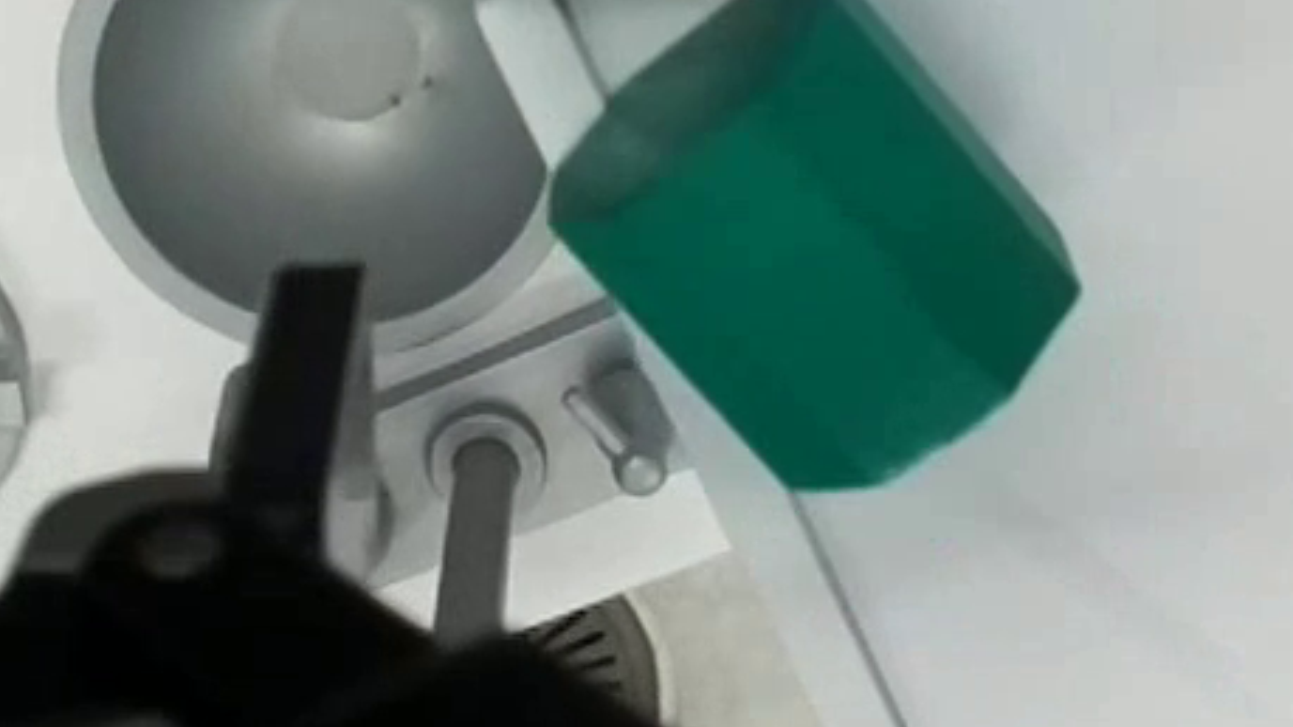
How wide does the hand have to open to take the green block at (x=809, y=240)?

Probably around 5.0 cm.

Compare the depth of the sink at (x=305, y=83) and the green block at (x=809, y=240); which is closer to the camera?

The green block.

